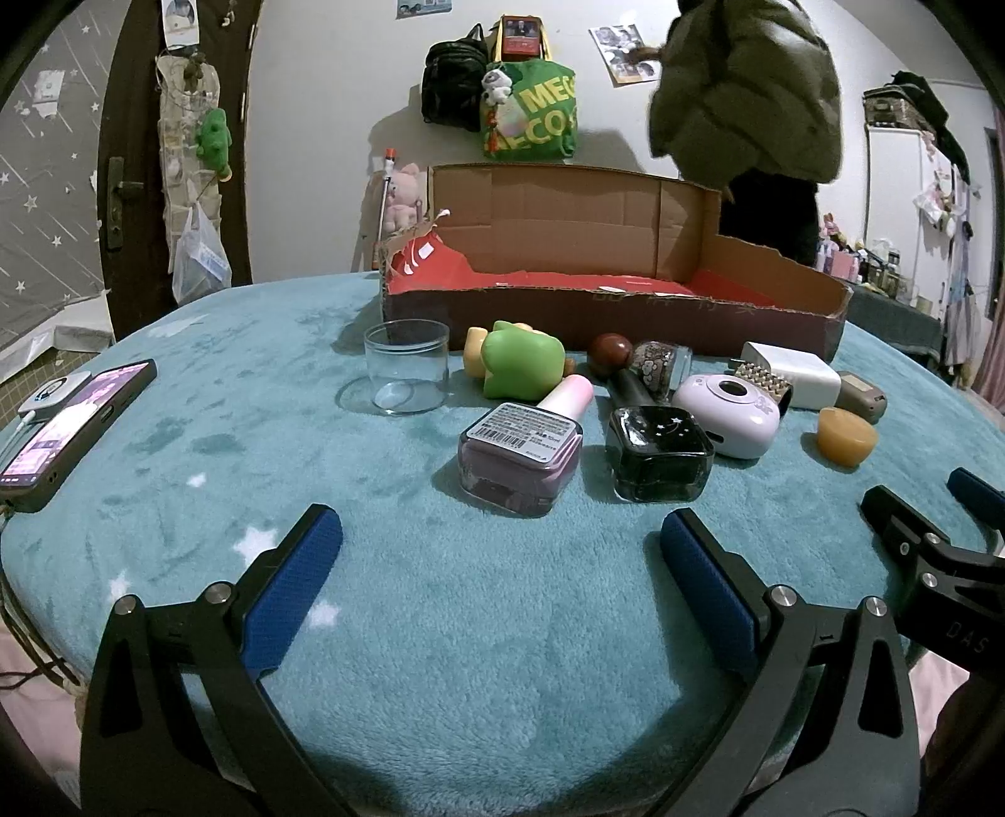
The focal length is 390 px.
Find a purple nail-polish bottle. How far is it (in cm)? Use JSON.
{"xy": [522, 462], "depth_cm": 11.3}
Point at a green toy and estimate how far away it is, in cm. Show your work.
Position in the image: (522, 365)
Edge pixels: (479, 358), (564, 366)
Span in pixels = sqrt((564 - 479)**2 + (366 - 358)**2) = 85 px
Physical span ~ 3.8 cm
Distance = focal length * physical span / span in pixels = 390 * 3.8 / 85 = 17.4 cm
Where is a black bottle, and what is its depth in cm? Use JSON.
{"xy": [660, 456], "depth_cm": 11.5}
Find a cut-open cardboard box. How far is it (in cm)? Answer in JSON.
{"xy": [603, 315], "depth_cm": 21.5}
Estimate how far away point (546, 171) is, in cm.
39.8
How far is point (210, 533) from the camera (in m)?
0.097
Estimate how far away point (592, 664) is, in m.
0.072
